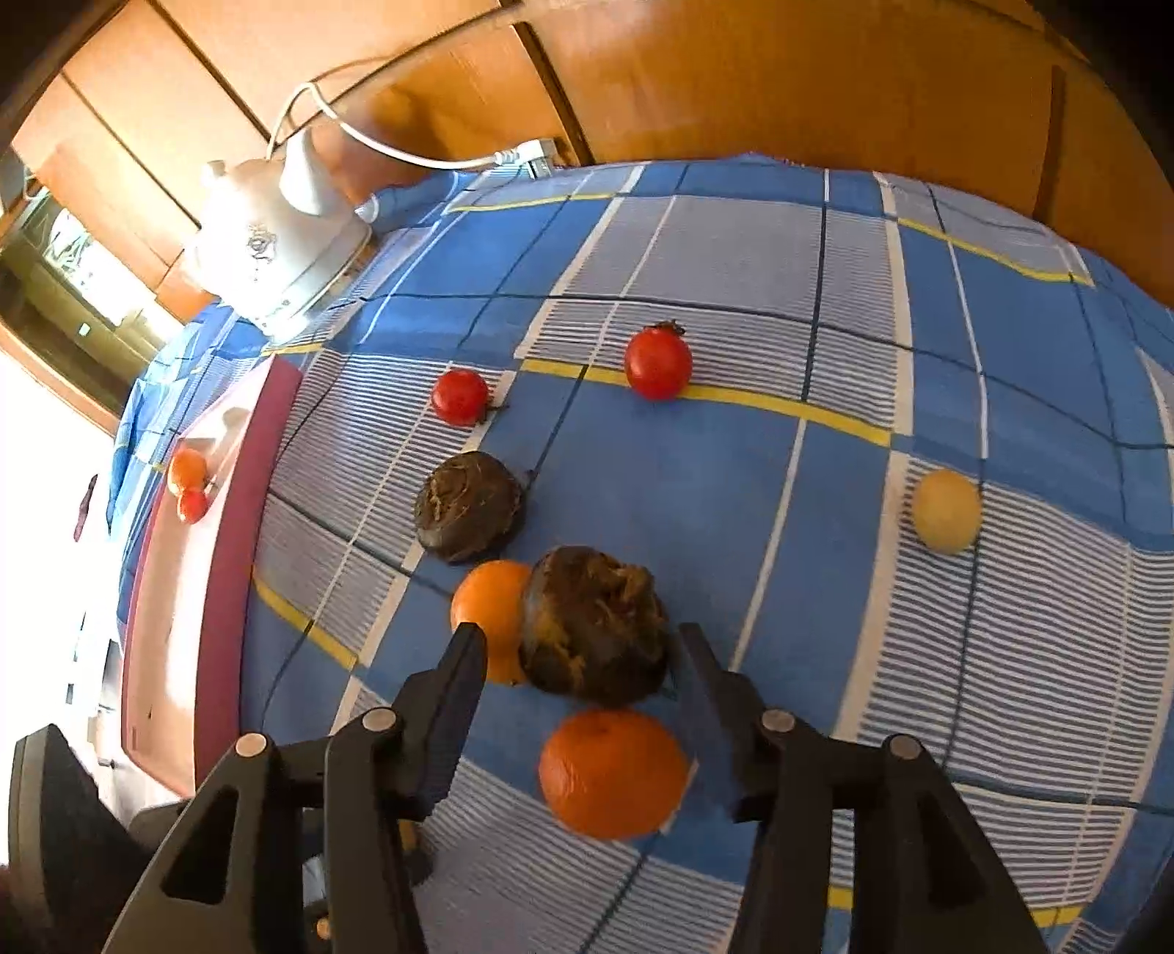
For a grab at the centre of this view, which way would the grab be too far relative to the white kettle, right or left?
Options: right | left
right
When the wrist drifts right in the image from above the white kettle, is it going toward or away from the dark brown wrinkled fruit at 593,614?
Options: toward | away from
toward
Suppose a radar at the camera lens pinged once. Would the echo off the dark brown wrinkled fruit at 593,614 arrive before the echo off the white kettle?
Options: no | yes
yes
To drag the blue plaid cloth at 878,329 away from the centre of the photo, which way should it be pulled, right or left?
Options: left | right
right
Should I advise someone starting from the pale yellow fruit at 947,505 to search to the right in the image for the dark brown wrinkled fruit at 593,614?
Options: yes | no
no
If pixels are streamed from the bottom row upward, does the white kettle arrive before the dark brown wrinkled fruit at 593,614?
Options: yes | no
no
